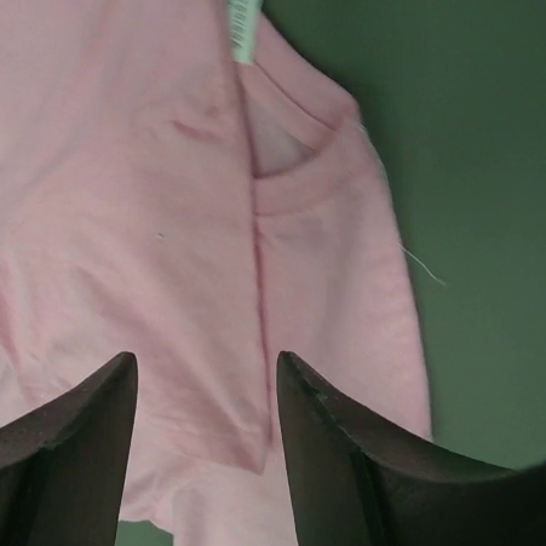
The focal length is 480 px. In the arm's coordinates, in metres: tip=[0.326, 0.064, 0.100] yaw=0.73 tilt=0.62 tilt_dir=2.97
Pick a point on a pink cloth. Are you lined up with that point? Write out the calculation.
Pink cloth: at (68, 188)
Spot straight below the gripper: (281, 274)
Error right in the image ≈ -0.116 m
Error up in the image ≈ 0.031 m
Image right, in the arm's axes = (cos(yaw), sin(yaw)) = (cos(0.73), sin(0.73)) = (0.745, 0.667)
Image up, in the arm's axes = (-sin(yaw), cos(yaw)) = (-0.667, 0.745)
Move = error right * image right + error up * image up = -0.116 * (0.745, 0.667) + 0.031 * (-0.667, 0.745) = (-0.107, -0.054) m
Target = tip + move = (0.326, 0.064) + (-0.107, -0.054) = (0.219, 0.010) m
Distance to move = sqrt((-0.107)^2 + (-0.054)^2) = 0.120 m
Lined up (within 0.02 m)? 0.120 >= 0.02, so no
